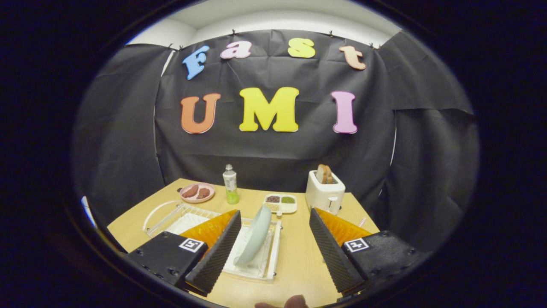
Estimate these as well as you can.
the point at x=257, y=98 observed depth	0.732 m.
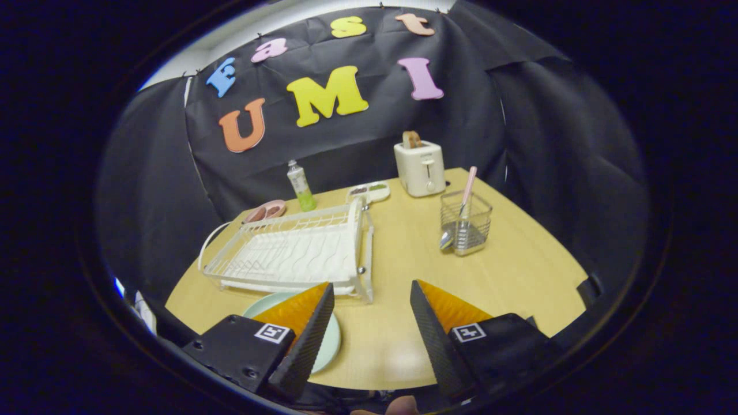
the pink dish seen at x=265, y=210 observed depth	0.728 m.
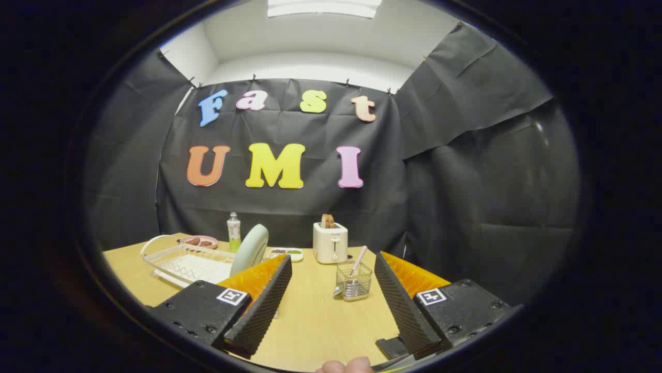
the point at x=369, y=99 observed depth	1.175 m.
